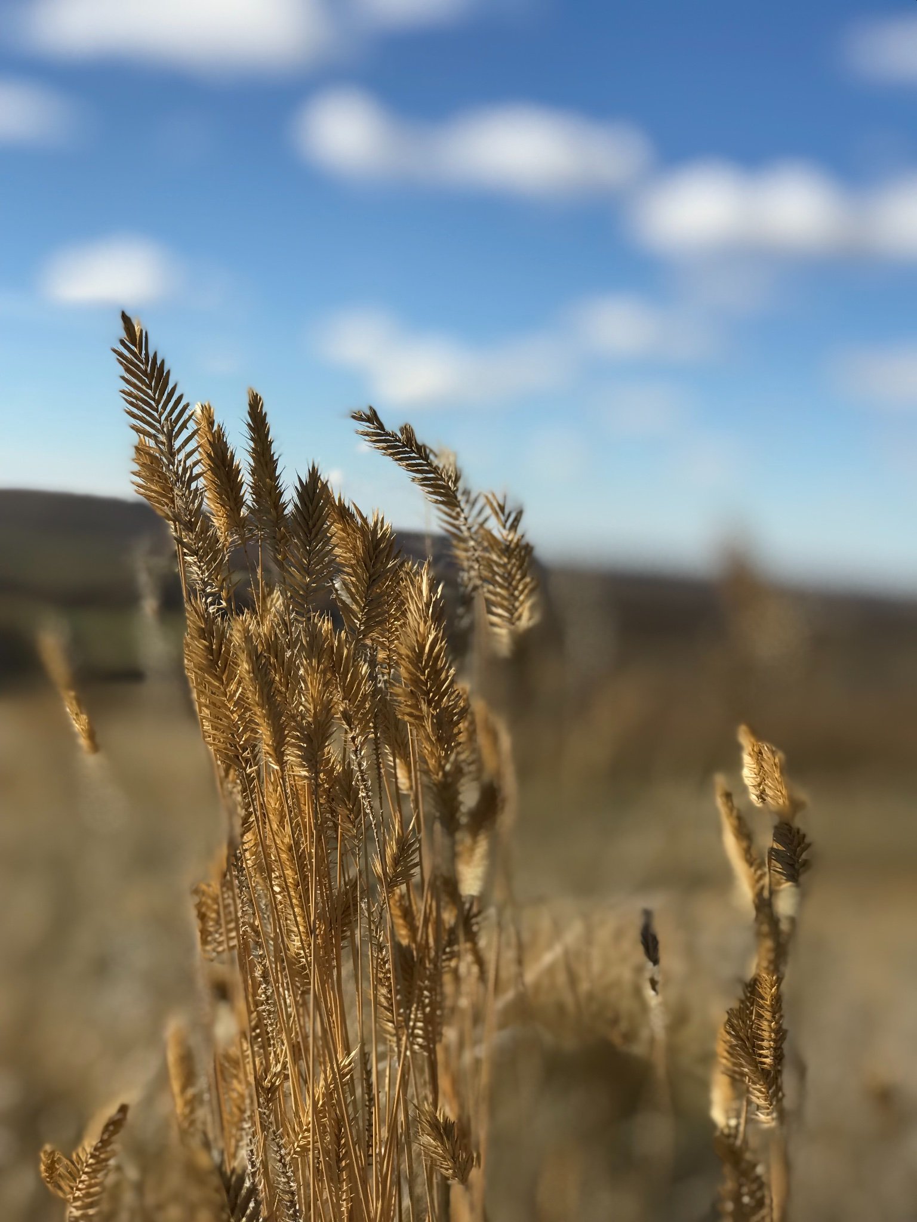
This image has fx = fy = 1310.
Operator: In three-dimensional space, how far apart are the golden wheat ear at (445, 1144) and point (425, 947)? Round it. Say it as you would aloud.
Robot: Two inches.
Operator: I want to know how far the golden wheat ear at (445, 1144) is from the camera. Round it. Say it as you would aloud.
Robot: Fourteen inches.
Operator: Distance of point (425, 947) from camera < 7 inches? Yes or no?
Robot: No.
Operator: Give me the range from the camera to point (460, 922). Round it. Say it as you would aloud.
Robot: Seventeen inches.
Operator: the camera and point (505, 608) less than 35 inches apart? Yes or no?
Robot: Yes.
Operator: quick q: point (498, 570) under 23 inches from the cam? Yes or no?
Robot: Yes.
